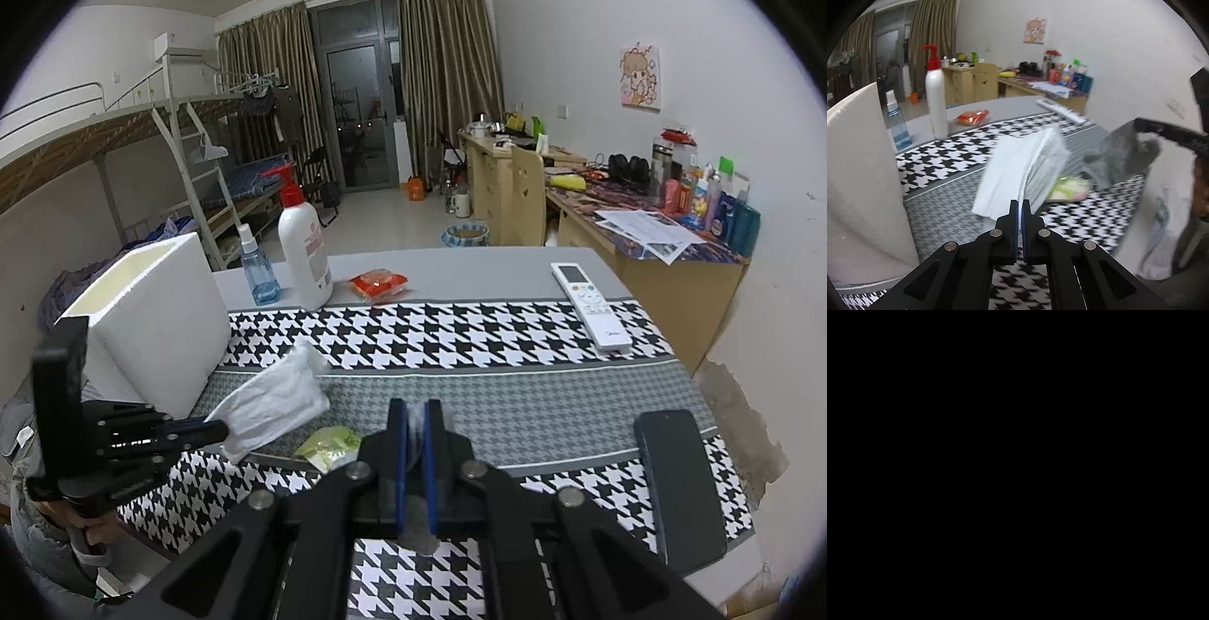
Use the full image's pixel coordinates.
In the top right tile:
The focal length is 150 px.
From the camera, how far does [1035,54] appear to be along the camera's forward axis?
1187mm

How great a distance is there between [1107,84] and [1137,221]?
1088 mm

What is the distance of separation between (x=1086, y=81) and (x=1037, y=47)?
26.06 inches

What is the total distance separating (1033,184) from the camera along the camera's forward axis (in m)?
0.138

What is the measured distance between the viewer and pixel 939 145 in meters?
0.267

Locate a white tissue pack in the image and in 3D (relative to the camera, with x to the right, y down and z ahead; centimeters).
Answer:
(1018, 171), at (-0.1, 0.6, 14.1)

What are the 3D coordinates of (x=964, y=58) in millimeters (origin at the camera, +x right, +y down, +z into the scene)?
(-1044, -2073, 2113)

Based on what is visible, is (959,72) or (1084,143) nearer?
(1084,143)

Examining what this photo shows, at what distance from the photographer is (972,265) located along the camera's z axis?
0.053 meters

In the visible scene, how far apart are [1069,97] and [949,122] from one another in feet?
2.284

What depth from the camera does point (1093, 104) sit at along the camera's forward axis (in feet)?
3.353

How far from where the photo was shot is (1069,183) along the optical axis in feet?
0.648

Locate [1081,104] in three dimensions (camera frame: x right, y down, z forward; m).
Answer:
(0.496, -0.493, 1.016)

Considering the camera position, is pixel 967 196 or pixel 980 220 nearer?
pixel 980 220

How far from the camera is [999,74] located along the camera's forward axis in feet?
3.029

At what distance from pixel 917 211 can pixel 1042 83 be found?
99.9 cm

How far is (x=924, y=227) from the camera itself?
0.481 feet

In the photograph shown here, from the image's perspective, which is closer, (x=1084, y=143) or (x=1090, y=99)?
(x=1084, y=143)

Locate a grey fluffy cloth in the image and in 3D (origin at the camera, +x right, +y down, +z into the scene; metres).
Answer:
(1120, 155), at (0.144, -0.015, 0.173)
